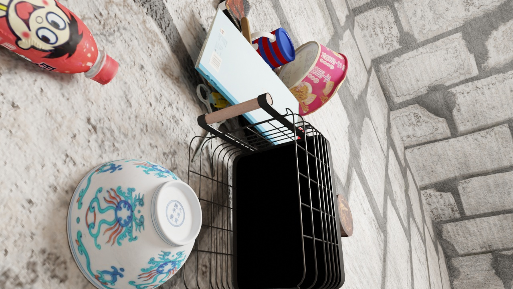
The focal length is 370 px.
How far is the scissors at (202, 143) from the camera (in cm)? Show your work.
Edges: (199, 83), (194, 162)
Physical size across the line of sight ~ 12.4 cm
Size in the image = sqrt((199 - 194)**2 + (162 - 83)**2) = 79 px
Depth = focal length * physical size / size in the image = 370 * 12.4 / 79 = 58.1 cm
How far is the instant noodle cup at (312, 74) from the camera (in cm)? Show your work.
Edges: (345, 56), (299, 113)
Physical size across the line of sight ~ 16.8 cm
Size in the image = sqrt((345 - 299)**2 + (113 - 56)**2) = 73 px
Depth = focal length * physical size / size in the image = 370 * 16.8 / 73 = 85.2 cm
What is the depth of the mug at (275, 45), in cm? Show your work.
Edges: (260, 31), (275, 68)
Physical size across the line of sight ~ 8.6 cm
Size in the image = sqrt((275 - 260)**2 + (68 - 31)**2) = 40 px
Depth = focal length * physical size / size in the image = 370 * 8.6 / 40 = 79.5 cm
